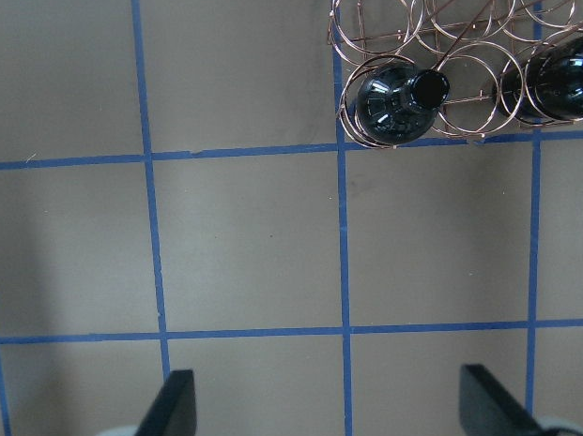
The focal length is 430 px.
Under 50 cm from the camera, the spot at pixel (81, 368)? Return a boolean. False
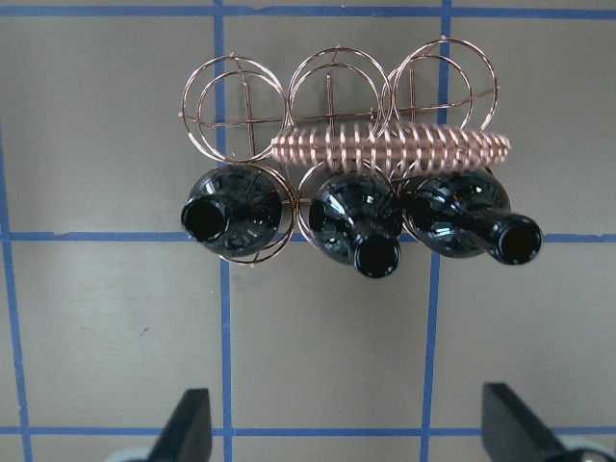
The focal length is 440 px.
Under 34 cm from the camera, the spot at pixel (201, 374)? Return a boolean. False
